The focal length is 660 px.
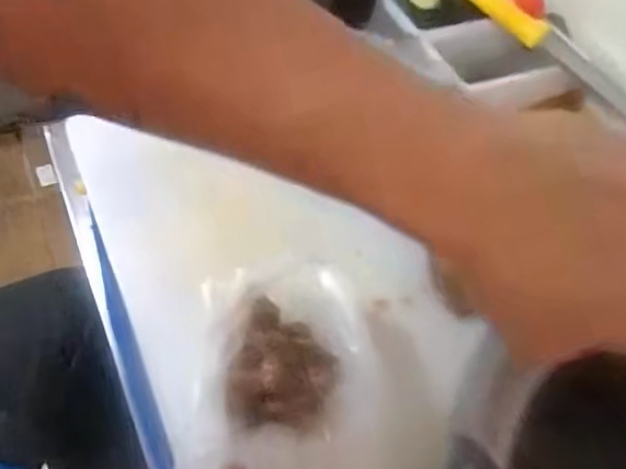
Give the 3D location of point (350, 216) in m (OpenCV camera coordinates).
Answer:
(0.029, -0.015, 0.538)

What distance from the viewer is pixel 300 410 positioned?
0.451m

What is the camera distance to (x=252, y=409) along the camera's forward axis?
44.4 cm

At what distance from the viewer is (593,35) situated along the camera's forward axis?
0.683m

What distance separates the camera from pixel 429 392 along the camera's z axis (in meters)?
0.536

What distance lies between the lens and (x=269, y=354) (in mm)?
464

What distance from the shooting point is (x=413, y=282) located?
1.829 feet

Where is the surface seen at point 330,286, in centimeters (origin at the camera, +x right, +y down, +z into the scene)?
(1.1, 3.6, 47.8)

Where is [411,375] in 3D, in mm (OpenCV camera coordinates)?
(73, 106, 537)

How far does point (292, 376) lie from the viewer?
1.514ft

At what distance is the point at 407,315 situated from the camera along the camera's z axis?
0.551 m

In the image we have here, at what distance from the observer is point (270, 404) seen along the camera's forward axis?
1.456ft
